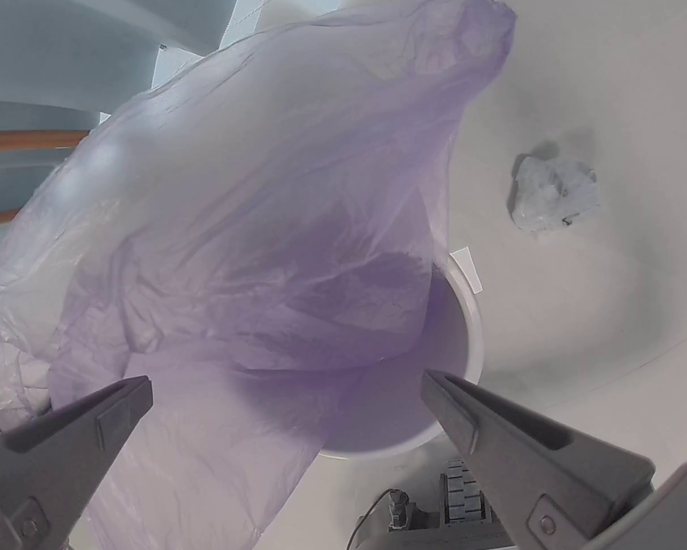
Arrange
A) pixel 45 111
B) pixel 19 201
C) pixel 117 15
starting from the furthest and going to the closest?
pixel 19 201 > pixel 45 111 > pixel 117 15

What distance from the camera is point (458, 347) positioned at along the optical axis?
0.213m

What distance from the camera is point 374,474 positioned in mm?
572

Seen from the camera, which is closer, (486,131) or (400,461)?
(486,131)

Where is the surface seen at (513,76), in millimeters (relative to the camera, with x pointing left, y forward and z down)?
(-247, 330, -259)

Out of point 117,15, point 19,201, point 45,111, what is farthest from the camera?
point 19,201

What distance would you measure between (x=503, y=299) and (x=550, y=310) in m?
0.080

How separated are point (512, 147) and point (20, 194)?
95.0 cm

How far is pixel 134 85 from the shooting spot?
1.182 ft

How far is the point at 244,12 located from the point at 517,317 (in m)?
0.659

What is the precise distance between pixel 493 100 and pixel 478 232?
0.183 metres

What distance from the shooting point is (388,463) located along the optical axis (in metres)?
0.557

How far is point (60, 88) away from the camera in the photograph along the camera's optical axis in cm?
24.2

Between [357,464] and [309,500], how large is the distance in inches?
8.10

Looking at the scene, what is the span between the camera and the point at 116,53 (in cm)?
29.1

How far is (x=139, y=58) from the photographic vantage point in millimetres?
335

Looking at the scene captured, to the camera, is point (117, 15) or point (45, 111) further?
point (45, 111)

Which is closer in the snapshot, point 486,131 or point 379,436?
point 379,436

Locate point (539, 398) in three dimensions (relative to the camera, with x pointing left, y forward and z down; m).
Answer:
(-0.337, 0.453, 0.213)

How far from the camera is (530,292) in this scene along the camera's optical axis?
0.410 m

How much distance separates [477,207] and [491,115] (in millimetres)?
127

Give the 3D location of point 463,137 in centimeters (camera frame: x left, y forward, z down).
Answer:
(-17.0, 37.1, -18.2)

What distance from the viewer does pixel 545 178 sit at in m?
0.330
